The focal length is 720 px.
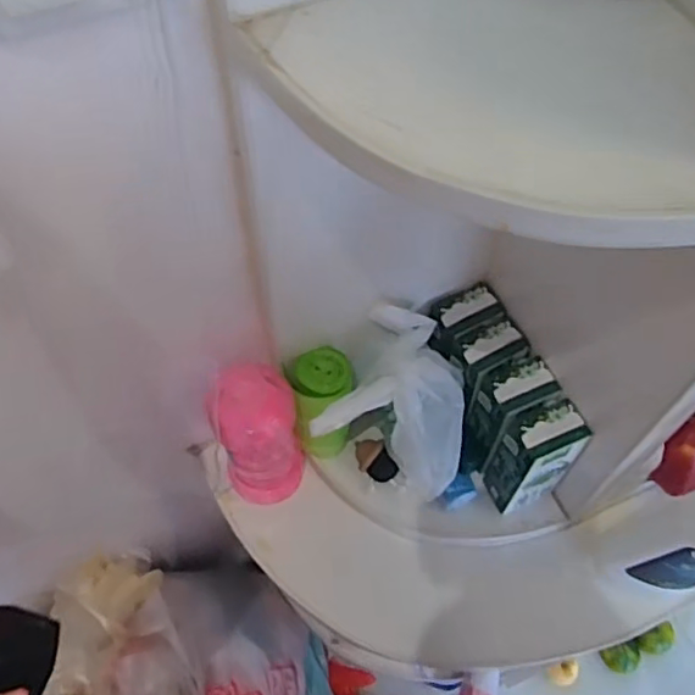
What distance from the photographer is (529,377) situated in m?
0.595

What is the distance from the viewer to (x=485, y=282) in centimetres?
64.0

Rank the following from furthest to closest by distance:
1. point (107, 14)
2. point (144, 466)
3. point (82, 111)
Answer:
point (144, 466)
point (82, 111)
point (107, 14)

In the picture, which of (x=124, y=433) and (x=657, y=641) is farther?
(x=657, y=641)

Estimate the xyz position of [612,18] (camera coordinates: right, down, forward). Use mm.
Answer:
(129, -160, 349)

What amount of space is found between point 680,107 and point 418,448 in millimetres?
362

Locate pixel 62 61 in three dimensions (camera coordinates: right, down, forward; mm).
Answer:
(-134, -134, 336)

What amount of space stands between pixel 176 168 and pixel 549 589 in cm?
49.9

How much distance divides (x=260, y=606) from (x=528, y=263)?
1.970ft

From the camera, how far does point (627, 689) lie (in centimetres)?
133.4

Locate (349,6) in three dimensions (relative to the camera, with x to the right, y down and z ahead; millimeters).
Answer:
(1, -167, 350)

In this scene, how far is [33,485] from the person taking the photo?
639mm

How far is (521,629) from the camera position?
0.660 m

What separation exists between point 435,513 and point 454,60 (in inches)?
16.94

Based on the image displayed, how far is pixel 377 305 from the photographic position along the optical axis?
598 mm

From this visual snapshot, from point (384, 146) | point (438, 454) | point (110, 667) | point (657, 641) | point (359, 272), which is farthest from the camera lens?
point (657, 641)

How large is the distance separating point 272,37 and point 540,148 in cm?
13.3

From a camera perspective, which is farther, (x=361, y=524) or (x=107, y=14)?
(x=361, y=524)

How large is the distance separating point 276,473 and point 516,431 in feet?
0.737

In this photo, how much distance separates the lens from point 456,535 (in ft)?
2.178

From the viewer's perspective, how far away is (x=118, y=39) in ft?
1.116

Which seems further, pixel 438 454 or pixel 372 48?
pixel 438 454

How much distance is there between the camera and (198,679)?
0.811m
